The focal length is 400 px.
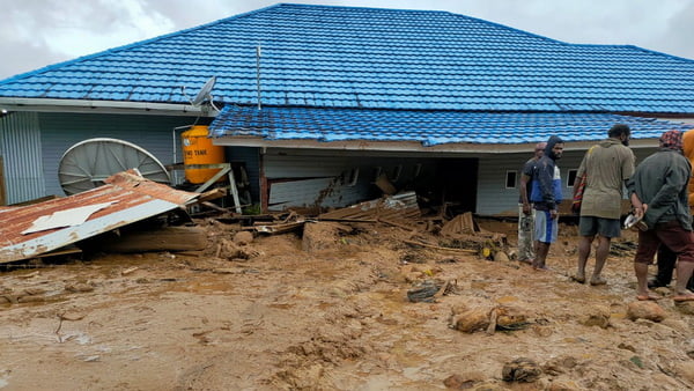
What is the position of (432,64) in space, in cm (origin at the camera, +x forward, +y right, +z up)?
(1233, 264, 408)

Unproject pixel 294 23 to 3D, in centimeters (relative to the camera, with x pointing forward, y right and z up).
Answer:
(1365, -181, 591)

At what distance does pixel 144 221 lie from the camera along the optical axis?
6.05 metres

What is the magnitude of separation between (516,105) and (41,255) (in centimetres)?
1074

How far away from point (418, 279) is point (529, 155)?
5.45 m

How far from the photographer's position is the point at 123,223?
17.4 ft

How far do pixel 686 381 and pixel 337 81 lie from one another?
31.8 feet

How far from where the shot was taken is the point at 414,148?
7.57m

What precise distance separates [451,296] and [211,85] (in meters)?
7.05

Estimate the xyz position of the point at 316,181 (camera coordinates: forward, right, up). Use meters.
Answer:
(8.50, -0.66, 0.31)

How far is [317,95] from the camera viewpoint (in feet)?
33.7

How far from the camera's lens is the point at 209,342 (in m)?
3.03

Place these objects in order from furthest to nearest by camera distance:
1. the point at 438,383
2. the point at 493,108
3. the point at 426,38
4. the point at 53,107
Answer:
the point at 426,38 > the point at 493,108 > the point at 53,107 > the point at 438,383

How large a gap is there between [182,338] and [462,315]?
2.35 meters

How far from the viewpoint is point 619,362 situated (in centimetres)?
287

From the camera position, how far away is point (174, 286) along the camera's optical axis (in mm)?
4438

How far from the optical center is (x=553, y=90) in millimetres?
11578

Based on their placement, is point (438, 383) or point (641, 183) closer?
point (438, 383)

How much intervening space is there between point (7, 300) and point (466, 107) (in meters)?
9.92

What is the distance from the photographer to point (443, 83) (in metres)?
11.4

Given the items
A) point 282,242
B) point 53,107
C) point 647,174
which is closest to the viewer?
point 647,174

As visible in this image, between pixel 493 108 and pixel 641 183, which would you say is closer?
pixel 641 183

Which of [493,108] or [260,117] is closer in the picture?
[260,117]
